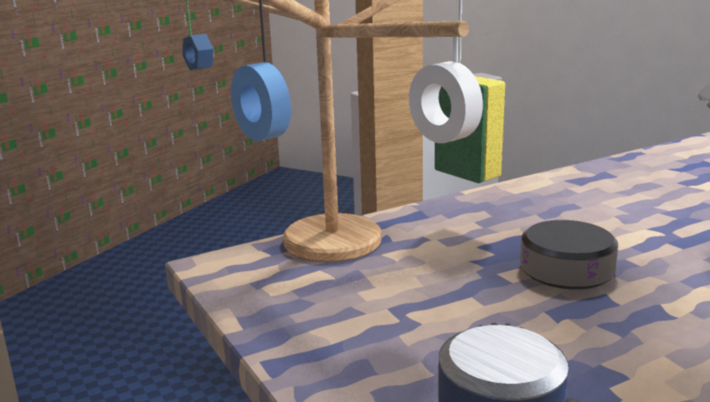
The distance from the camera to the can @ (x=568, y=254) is 63.0 cm.
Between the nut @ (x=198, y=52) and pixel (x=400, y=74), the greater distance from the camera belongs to pixel (x=400, y=74).
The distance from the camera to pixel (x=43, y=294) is 266.5 cm.
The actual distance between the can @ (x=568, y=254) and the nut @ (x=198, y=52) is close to 39.6 cm.
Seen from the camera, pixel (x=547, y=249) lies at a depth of 63.9 cm.
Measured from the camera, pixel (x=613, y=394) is 49.7 cm away.
